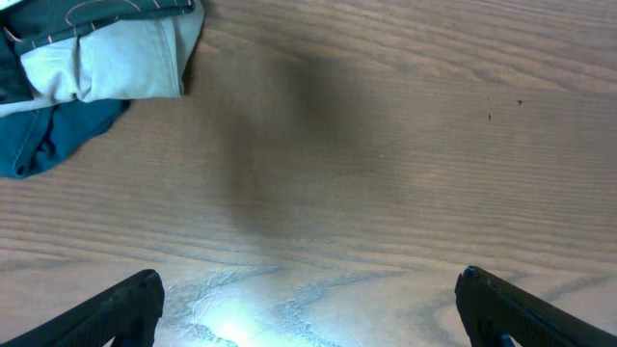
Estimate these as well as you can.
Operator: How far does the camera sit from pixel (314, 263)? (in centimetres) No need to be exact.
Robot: 26 cm
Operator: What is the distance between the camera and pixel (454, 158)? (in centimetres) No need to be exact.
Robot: 29 cm
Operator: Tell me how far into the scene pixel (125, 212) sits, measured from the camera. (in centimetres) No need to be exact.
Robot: 25 cm
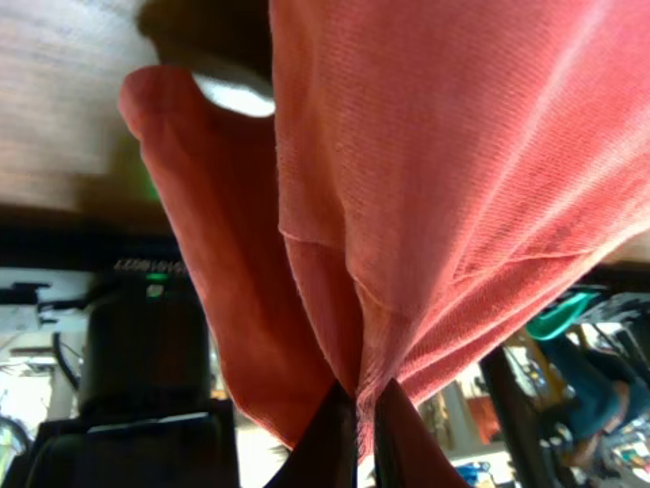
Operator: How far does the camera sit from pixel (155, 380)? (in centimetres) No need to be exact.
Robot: 24 cm
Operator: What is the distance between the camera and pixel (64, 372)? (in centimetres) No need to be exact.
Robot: 27 cm
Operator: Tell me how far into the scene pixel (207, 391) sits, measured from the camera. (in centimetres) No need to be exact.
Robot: 26 cm
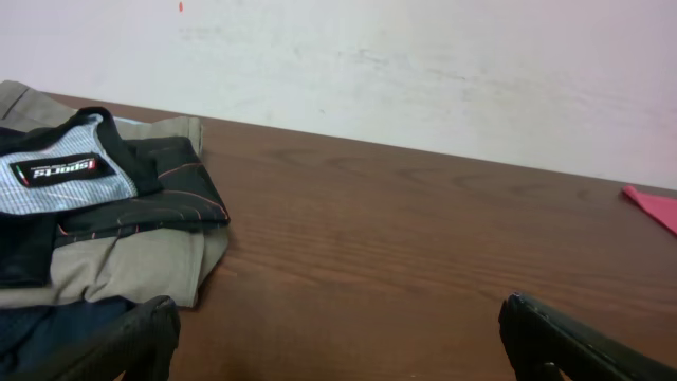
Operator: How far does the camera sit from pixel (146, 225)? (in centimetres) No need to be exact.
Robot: 25 cm
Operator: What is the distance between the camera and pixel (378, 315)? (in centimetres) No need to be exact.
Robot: 30 cm
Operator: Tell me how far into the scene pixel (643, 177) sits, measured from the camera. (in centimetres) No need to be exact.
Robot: 68 cm
